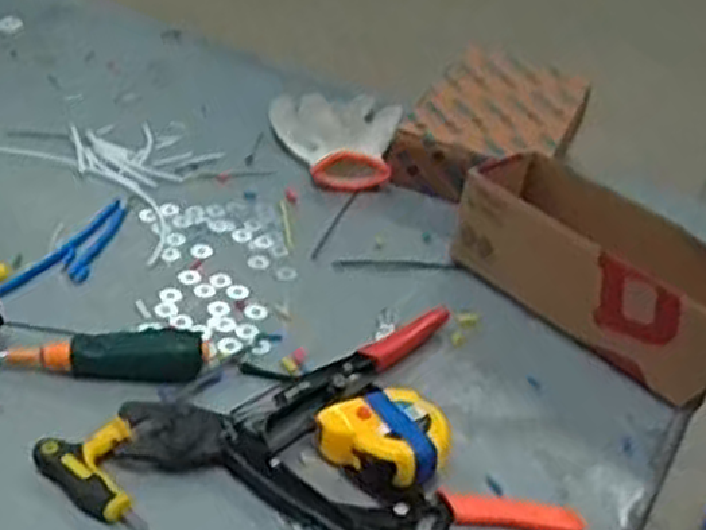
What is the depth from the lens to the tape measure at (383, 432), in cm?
68.1
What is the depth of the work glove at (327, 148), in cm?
101.8
